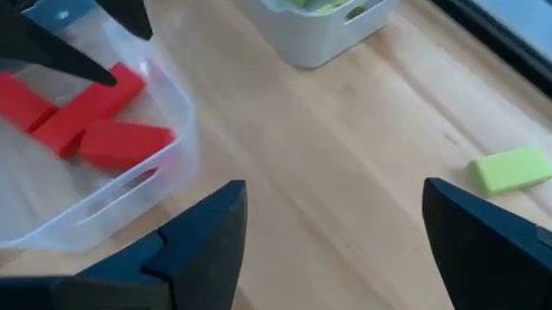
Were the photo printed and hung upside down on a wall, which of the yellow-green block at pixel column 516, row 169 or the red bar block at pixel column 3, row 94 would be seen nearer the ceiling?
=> the yellow-green block
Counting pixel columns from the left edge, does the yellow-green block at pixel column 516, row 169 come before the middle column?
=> no
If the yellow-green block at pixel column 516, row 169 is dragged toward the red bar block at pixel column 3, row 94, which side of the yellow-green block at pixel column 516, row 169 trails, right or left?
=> right
